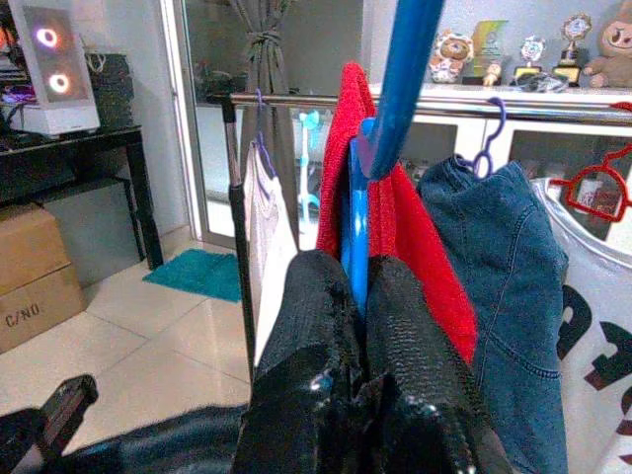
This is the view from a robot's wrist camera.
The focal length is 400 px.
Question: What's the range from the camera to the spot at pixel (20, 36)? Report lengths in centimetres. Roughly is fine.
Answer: 114 centimeters

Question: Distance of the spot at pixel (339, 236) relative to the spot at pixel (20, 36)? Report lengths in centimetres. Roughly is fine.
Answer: 145 centimeters

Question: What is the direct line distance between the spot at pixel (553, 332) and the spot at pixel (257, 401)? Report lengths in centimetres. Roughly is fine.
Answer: 44 centimeters

